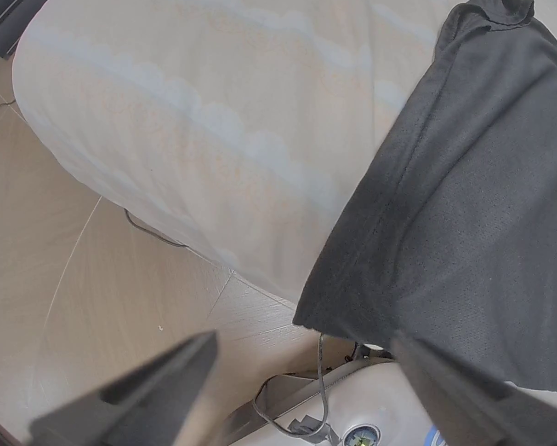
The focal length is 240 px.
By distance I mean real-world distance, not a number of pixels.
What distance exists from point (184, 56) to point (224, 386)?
62.0 centimetres

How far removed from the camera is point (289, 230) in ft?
0.383

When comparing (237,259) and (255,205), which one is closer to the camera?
(255,205)

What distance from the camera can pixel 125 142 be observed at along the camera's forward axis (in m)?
0.125

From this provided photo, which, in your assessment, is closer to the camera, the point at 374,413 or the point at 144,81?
the point at 144,81

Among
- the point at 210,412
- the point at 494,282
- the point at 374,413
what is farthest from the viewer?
the point at 210,412

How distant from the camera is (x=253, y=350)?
19.63 inches

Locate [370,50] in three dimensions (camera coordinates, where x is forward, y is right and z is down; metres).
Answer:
(0.121, 0.055, -0.108)

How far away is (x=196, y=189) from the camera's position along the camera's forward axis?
0.121 metres

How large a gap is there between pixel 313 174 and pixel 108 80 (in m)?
0.140

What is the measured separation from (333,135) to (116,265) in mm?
612

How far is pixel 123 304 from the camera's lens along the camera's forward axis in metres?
0.516

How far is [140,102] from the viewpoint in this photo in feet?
0.380

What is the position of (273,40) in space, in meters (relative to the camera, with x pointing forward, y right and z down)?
(0.120, -0.005, -0.107)

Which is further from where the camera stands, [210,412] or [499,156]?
[210,412]

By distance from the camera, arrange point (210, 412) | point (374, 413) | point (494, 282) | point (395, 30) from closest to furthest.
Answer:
point (494, 282) → point (395, 30) → point (374, 413) → point (210, 412)

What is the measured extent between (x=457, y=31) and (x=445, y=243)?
6.88 inches

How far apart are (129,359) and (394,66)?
73.8cm

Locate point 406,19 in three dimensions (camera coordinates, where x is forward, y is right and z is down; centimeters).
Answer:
(12.9, 9.2, -15.4)

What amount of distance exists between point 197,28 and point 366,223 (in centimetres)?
15.3

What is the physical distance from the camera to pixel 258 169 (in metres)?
0.113

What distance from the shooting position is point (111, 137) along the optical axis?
0.128 m

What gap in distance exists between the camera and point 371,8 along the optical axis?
12.9 cm
